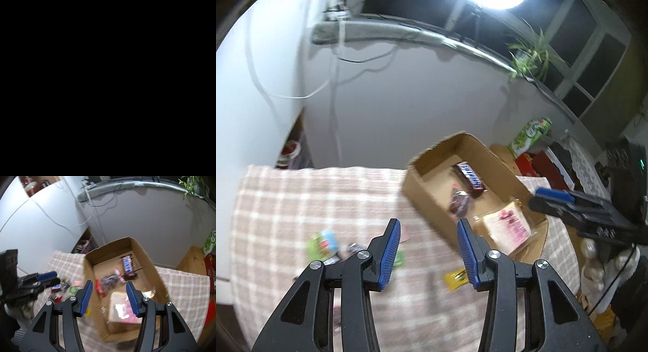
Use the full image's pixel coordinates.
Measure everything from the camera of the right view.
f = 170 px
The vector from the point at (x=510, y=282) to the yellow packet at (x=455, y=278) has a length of 18.7 cm.
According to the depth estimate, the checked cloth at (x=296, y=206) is 19.1 cm from the camera.
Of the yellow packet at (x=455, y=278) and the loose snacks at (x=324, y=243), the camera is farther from the yellow packet.
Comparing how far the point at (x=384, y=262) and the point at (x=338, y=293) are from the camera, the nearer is the point at (x=384, y=262).
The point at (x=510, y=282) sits 5.5 cm from the camera.
